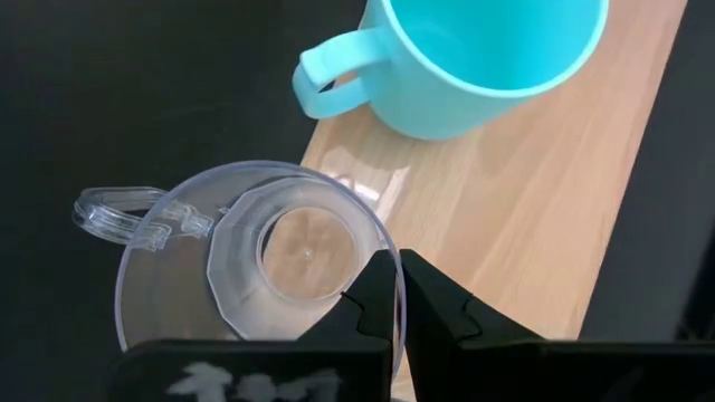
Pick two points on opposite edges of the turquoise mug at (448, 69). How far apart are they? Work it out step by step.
True size ≈ 10.1 cm
Endpoints: (295, 69), (577, 69)
Size in pixels = 577 - 295 = 282 px
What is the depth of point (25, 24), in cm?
22.9
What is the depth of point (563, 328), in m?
0.222
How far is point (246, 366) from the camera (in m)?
0.035
